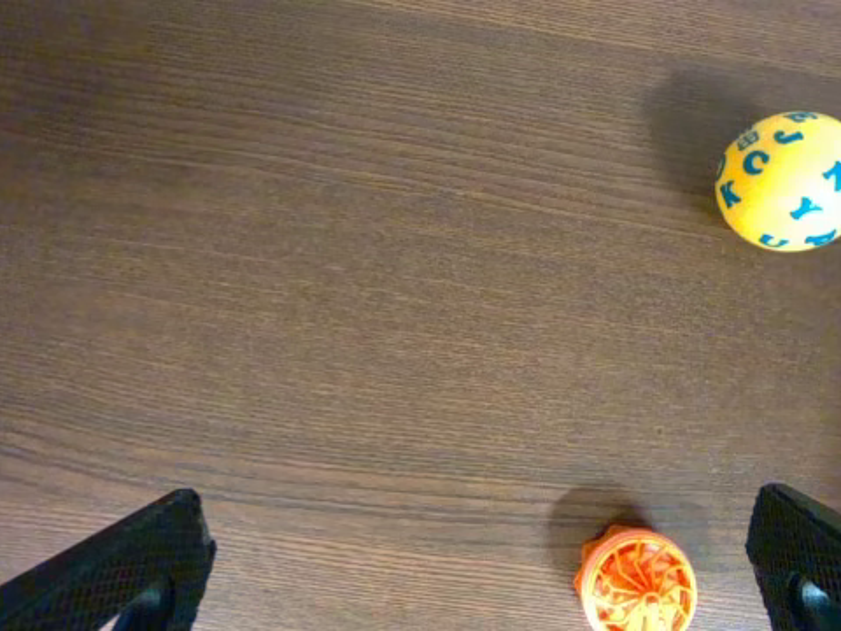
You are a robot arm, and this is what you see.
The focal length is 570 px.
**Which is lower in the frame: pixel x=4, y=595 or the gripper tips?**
pixel x=4, y=595

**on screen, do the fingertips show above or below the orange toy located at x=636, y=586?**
above

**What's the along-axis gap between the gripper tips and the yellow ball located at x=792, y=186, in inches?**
6.9

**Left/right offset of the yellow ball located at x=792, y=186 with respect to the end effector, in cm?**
right by 13.4

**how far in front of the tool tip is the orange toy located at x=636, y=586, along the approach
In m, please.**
0.100

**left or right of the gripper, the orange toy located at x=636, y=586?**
right

